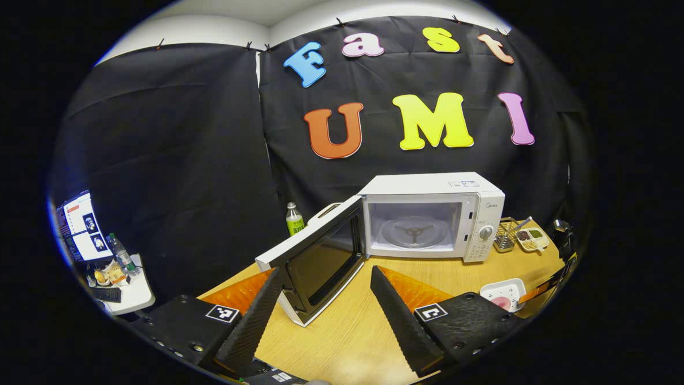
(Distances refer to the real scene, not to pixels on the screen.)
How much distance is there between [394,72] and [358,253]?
85.6cm

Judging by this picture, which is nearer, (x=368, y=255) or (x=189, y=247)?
(x=368, y=255)

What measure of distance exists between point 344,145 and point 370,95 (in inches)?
11.67

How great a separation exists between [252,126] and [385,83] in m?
0.699

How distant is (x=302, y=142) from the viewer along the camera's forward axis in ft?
2.805

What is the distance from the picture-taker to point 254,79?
2.509ft

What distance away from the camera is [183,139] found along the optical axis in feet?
1.870

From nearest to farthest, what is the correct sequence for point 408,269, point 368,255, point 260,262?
point 260,262 → point 408,269 → point 368,255

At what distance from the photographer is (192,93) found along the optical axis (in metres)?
0.537

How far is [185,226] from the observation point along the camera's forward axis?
2.006 feet

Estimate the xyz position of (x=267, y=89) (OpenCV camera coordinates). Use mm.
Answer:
(-406, -647, 809)

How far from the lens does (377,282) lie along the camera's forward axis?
130 millimetres

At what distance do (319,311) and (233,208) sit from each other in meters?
0.705

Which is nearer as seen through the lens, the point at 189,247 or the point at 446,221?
the point at 446,221

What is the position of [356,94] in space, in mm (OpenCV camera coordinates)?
(76, -513, 737)

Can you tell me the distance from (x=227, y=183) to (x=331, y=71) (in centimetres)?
81.3

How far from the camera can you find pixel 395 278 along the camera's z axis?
118 mm

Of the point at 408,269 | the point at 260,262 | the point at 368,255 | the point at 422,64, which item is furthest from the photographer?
the point at 422,64

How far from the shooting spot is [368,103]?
2.408 ft

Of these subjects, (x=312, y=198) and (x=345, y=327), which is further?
(x=312, y=198)

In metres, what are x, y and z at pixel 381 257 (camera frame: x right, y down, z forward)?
(0.123, 0.225, 0.523)

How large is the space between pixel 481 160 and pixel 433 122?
0.934 feet

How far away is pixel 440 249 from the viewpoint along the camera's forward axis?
1.461 ft
